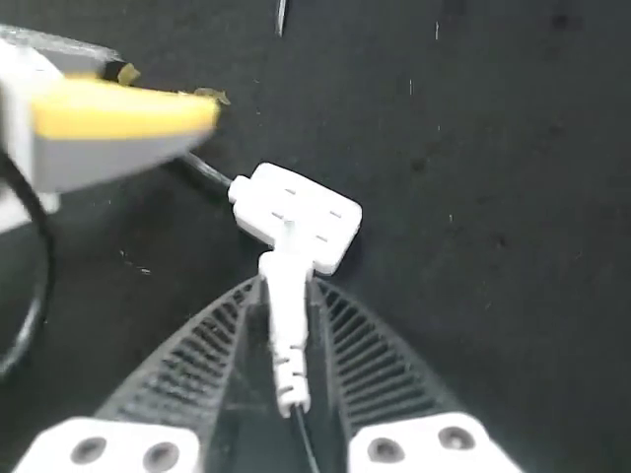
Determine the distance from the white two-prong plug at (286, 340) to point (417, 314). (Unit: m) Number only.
0.084

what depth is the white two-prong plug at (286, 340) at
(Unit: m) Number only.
0.118

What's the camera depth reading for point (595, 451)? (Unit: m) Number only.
0.169

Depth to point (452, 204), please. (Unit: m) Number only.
0.199

